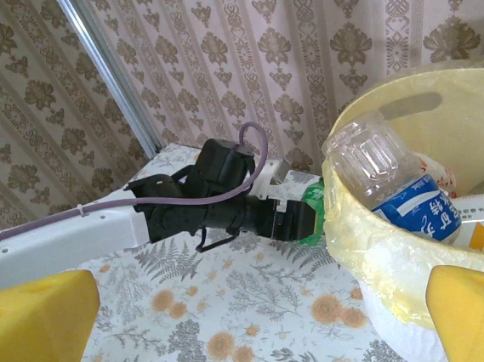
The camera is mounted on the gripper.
Is the horizontal gap from the blue label near <421, 209> to the right edge bigger than half the image width?
[A] no [B] yes
A

Where would you grab the bin near <463, 117>, its right or left side, to pull it in toward the middle of the image?
[A] left [B] right
A

